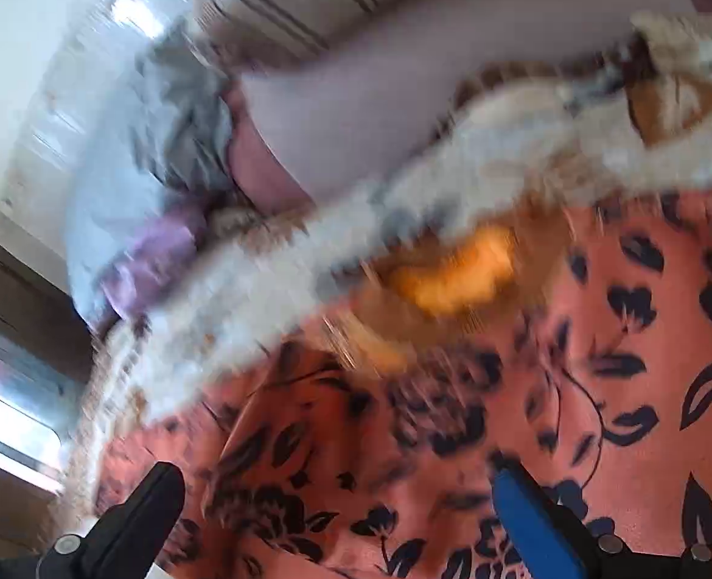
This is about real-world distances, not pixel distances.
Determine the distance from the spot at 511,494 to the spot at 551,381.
Roughly 83 mm.
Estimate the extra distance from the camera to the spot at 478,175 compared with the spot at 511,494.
By about 222 mm.
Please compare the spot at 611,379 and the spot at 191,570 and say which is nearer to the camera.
The spot at 611,379.
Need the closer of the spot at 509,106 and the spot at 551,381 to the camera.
The spot at 551,381 is closer.
